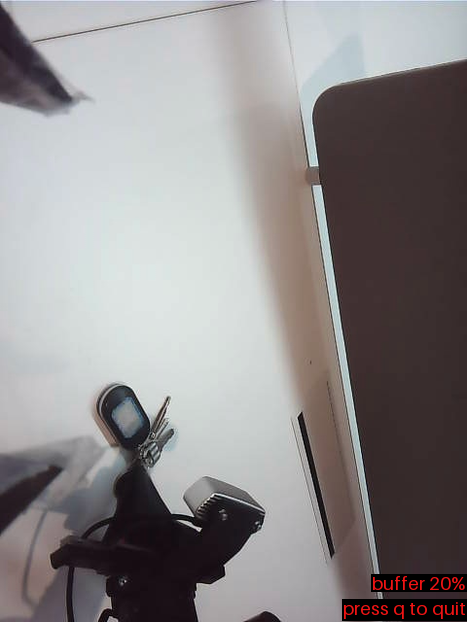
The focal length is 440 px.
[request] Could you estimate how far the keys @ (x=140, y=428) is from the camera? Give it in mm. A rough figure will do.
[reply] About 421 mm
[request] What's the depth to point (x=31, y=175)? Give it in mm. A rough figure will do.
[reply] About 317 mm
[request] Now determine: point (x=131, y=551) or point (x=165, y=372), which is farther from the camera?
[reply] Point (x=165, y=372)
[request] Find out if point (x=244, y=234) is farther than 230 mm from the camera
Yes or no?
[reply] Yes
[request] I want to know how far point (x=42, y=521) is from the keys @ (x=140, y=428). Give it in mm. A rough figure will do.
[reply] About 109 mm
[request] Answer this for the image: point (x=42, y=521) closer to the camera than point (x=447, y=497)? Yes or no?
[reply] Yes
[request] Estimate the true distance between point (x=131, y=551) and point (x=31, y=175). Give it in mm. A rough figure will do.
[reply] About 283 mm
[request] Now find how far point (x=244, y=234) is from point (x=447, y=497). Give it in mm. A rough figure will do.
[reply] About 549 mm
